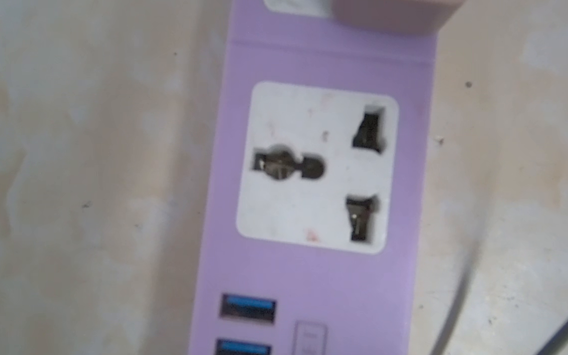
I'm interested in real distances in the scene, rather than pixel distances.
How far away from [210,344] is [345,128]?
0.050m

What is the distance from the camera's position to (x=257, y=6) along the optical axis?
0.235ft

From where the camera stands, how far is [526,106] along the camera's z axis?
106 millimetres

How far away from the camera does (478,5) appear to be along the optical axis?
0.110 meters

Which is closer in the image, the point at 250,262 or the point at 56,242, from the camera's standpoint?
the point at 250,262

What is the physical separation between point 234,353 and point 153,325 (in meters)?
0.038

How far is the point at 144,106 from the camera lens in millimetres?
103

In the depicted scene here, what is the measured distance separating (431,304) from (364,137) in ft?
0.183

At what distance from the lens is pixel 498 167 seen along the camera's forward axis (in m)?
0.104

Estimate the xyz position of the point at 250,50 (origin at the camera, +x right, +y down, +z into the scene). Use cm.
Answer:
(-0.7, -2.5, 7.1)

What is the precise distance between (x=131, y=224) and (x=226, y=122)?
5.0cm

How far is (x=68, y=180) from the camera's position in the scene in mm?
99

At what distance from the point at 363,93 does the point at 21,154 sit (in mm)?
101

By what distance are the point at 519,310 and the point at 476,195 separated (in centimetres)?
3.3

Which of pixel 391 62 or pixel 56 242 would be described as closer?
pixel 391 62

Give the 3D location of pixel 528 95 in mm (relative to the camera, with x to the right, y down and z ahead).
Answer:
(73, -23, 107)

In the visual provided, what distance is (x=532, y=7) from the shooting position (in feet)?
0.361

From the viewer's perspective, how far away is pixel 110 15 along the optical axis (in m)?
0.106

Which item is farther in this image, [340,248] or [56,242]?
[56,242]

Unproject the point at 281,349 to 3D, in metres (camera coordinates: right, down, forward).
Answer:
(-0.001, 0.033, 0.067)

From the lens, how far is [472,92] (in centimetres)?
10.6
